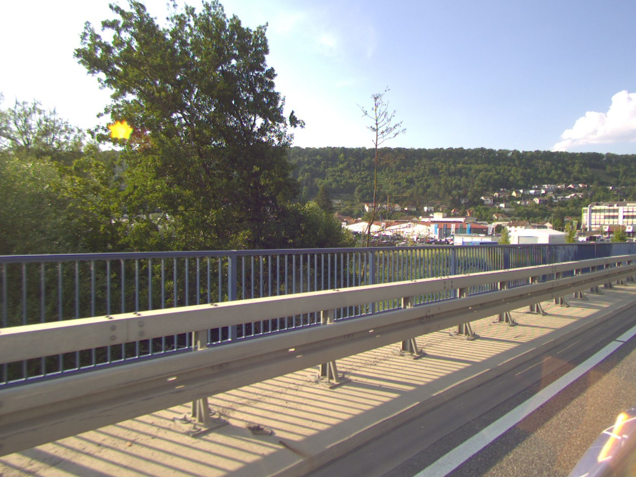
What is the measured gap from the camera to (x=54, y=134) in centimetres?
3567

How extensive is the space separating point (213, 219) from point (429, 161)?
44.7 feet

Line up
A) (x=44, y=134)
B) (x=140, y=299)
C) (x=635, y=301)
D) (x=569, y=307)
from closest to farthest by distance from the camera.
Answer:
(x=569, y=307) < (x=635, y=301) < (x=140, y=299) < (x=44, y=134)

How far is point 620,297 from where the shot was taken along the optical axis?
943 cm

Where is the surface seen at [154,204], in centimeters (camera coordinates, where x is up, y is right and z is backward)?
(109, -542, -1294)

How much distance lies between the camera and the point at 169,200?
13262 mm

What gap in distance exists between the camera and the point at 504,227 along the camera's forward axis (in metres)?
51.6

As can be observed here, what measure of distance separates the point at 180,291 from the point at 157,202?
3596 mm

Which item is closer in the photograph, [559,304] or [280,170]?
[559,304]

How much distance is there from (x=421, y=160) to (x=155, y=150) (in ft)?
47.8

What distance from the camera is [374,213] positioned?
71.4 ft

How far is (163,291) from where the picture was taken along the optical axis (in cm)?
1234

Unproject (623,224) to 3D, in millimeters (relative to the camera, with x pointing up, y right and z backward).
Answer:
(1624, 36653, -50588)

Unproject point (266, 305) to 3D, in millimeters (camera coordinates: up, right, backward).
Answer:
(-3074, -2497, -19142)

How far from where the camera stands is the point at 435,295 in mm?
7233

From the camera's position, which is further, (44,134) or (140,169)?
(44,134)

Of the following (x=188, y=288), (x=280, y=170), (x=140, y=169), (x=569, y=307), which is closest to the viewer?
(x=569, y=307)

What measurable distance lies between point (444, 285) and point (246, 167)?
17.1 metres

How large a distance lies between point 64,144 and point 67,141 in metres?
0.87

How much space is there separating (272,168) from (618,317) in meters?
12.7

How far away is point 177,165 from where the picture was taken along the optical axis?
1440cm

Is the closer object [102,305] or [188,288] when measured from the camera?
[102,305]

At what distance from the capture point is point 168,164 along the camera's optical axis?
1384 centimetres
